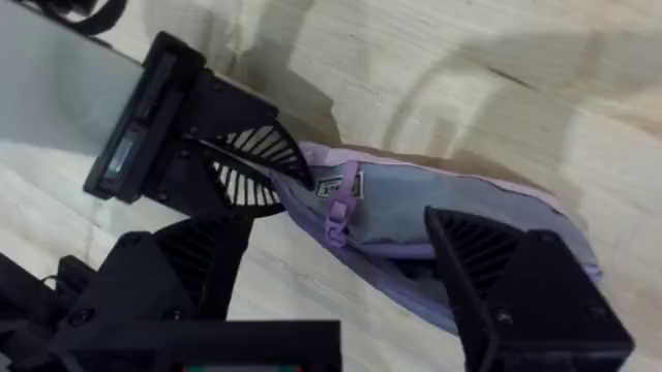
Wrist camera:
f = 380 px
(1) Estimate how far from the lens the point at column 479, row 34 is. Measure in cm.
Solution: roughly 26.6 cm
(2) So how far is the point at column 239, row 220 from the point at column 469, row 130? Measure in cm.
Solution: roughly 19.1 cm
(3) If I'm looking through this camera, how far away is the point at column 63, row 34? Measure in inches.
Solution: roughly 6.4 in
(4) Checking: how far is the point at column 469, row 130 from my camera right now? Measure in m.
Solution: roughly 0.282 m
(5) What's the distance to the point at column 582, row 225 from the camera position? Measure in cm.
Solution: roughly 27.1 cm
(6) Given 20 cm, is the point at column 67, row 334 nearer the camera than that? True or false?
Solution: true
